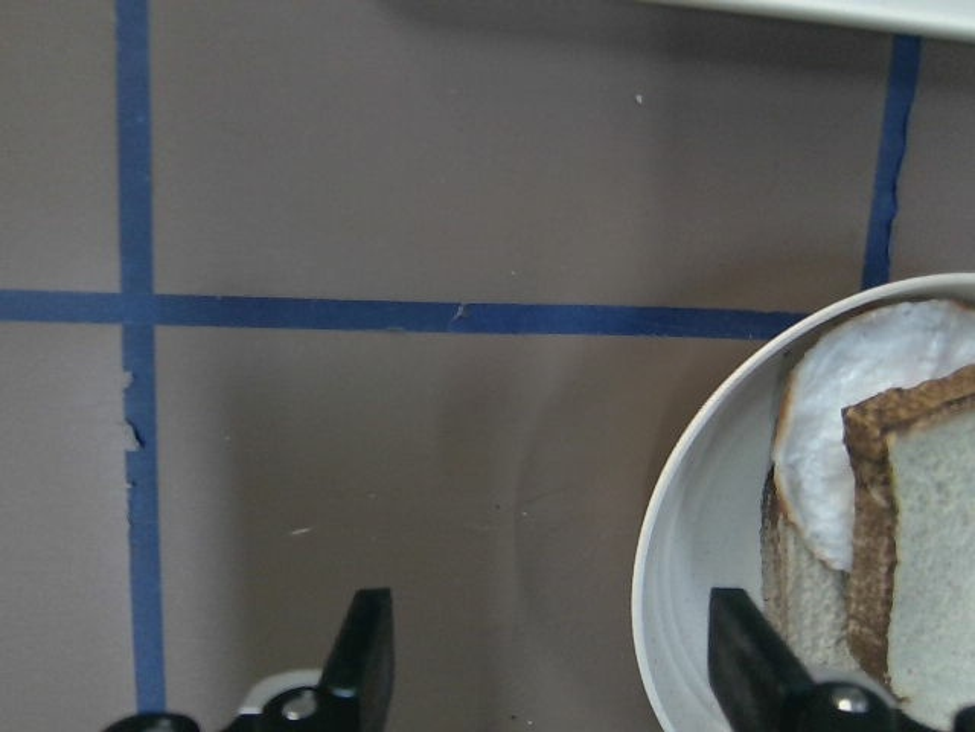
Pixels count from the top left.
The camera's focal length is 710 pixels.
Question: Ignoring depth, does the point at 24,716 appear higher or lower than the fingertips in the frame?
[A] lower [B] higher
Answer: A

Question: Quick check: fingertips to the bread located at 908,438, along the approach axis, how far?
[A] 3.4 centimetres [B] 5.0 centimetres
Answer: A

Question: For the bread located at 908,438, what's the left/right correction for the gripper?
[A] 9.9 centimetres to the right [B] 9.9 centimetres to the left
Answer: A

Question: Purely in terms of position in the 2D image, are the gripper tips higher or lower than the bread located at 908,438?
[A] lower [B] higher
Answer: A

